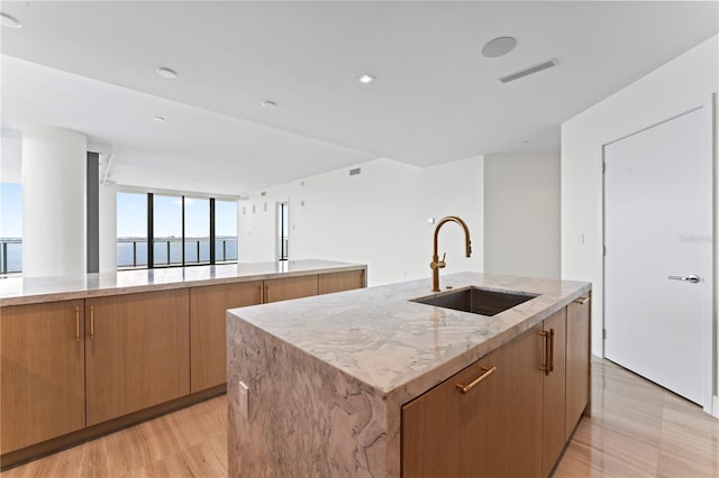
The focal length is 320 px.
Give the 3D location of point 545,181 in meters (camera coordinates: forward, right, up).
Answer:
(5.16, 2.98, 0.93)

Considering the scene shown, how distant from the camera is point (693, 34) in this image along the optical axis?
6.82 ft

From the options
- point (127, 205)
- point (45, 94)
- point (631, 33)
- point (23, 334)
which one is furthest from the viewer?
point (127, 205)

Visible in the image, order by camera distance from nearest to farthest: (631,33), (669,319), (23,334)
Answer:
(23,334), (631,33), (669,319)

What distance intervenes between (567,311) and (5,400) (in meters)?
2.80

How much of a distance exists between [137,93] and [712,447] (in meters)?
5.16

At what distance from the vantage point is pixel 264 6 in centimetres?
175

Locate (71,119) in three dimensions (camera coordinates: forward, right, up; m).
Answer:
(3.82, -3.43, 1.42)

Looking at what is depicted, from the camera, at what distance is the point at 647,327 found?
266cm

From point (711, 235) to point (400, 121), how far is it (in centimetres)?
269

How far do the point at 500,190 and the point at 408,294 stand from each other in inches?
167

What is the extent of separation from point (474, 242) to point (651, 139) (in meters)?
2.81

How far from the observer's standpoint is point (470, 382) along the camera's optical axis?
2.78 feet

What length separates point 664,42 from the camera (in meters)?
2.14

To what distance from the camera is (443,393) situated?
75 cm

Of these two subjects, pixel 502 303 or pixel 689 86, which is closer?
pixel 502 303

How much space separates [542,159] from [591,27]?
11.5 feet

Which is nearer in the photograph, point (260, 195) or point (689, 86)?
point (689, 86)

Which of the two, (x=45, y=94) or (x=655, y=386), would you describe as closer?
(x=655, y=386)

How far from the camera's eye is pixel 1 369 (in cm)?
155

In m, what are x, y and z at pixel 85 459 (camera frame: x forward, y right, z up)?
(1.69, -1.44, -1.16)

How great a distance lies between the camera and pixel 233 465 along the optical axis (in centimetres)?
123

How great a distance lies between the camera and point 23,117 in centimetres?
368
